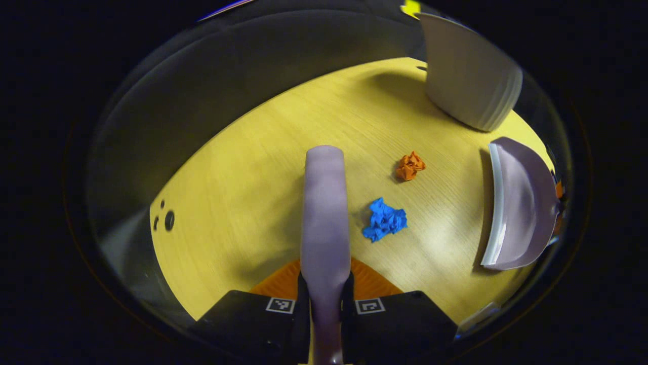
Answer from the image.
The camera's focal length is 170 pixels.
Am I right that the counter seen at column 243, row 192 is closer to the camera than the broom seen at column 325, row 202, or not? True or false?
False.

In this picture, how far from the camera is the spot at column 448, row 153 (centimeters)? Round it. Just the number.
18

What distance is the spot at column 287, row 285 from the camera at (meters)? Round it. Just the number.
0.08

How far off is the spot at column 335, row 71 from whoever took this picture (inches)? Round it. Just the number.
14

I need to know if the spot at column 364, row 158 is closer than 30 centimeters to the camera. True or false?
True.

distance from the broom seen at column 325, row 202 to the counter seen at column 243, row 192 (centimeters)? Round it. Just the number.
15

